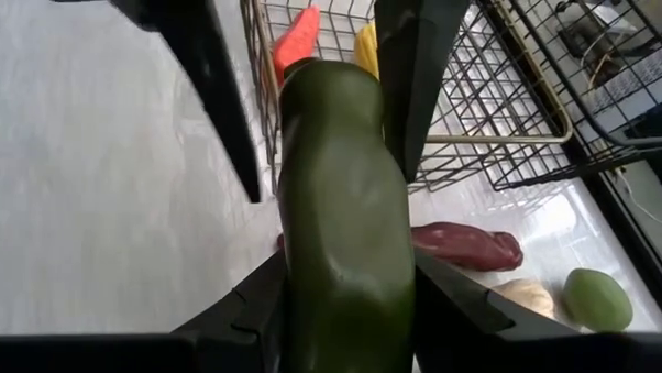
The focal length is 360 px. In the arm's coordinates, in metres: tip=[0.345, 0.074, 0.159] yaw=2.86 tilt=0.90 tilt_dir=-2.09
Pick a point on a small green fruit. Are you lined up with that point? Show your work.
Small green fruit: at (597, 300)
Spot straight below the gripper: (344, 260)
Offset right in the picture ≈ 0.299 m
Offset up in the picture ≈ 0.040 m (measured in the arm's xy plane; from this camera angle, the point appears below the landing spot)
Picture right, in the arm's axes = (cos(yaw), sin(yaw)) = (cos(2.86), sin(2.86)) = (-0.961, 0.278)
Picture up, in the arm's axes = (-sin(yaw), cos(yaw)) = (-0.278, -0.961)
Move = offset right × picture right + offset up × picture up = 0.299 × (-0.961, 0.278) + 0.040 × (-0.278, -0.961) = (-0.298, 0.045) m
New position = tip + move = (0.345, 0.074) + (-0.298, 0.045) = (0.047, 0.119) m
Length of the move = √((-0.298)² + 0.045²) = 0.301 m
Lined up (within 0.02 m)? 0.301 ≥ 0.02, so no
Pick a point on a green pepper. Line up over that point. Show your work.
Green pepper: at (343, 193)
Spot straight below the gripper: (344, 260)
Offset right in the picture ≈ -0.012 m
Offset up in the picture ≈ 0.005 m
Picture right, in the arm's axes = (cos(yaw), sin(yaw)) = (cos(2.86), sin(2.86)) = (-0.961, 0.278)
Picture up, in the arm's axes = (-sin(yaw), cos(yaw)) = (-0.278, -0.961)
Move = offset right × picture right + offset up × picture up = -0.012 × (-0.961, 0.278) + 0.005 × (-0.278, -0.961) = (0.010, -0.008) m
New position = tip + move = (0.345, 0.074) + (0.010, -0.008) = (0.355, 0.066) m
Length of the move = √(0.010² + (-0.008)²) = 0.013 m
Already lined up (within 0.02 m)? 0.013 < 0.02, so yes
